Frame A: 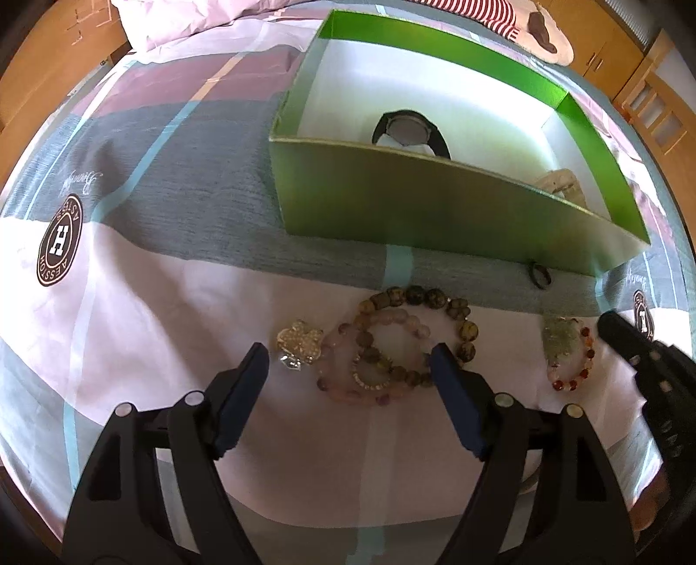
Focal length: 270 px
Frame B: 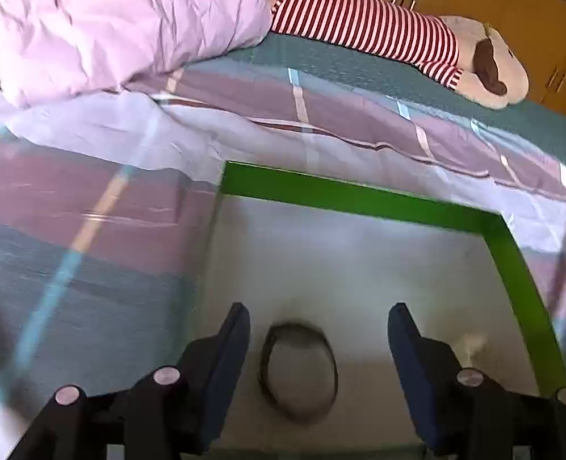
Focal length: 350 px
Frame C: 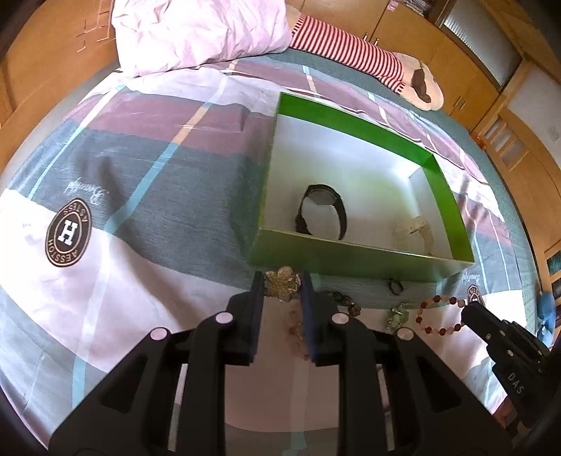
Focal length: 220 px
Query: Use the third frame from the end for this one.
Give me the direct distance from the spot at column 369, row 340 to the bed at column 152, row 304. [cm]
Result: 11.8
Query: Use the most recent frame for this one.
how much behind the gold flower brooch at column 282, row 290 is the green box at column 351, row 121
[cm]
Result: 13.3
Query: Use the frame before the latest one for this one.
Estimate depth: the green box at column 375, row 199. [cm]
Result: 29.7
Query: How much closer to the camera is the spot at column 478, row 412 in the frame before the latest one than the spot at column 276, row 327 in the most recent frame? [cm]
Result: 11.7
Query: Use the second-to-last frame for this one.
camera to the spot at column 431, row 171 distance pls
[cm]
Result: 47.5
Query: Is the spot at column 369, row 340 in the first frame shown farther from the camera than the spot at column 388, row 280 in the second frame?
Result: no
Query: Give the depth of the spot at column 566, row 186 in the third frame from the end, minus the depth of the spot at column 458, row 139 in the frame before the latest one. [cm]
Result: -41.4
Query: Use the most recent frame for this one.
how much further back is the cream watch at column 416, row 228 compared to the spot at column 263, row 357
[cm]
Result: 7.7
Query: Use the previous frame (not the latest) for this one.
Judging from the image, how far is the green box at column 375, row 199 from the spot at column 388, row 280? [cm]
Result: 7.9
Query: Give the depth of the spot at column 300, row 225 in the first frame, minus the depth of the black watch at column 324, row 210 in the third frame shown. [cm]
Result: -11.7
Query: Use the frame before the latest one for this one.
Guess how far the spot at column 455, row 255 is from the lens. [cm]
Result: 34.7
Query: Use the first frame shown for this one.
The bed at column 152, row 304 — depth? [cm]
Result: 11.6
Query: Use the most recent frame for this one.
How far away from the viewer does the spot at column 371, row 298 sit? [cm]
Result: 21.2
